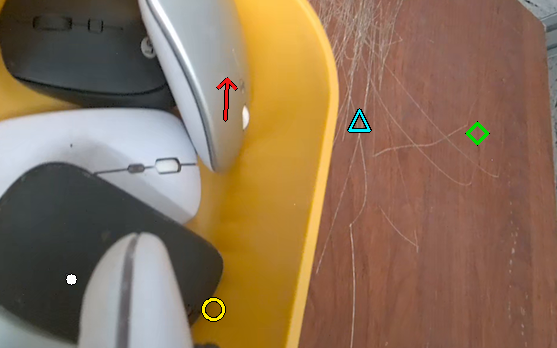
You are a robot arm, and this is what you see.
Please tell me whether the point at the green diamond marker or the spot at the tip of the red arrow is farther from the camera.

the point at the green diamond marker

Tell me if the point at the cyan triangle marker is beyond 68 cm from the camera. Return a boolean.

false

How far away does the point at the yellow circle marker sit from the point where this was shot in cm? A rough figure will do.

~19 cm

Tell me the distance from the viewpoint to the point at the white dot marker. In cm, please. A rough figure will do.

~13 cm

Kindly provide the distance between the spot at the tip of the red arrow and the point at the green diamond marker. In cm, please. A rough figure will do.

~32 cm

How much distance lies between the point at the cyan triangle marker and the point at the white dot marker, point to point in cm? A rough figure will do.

~24 cm

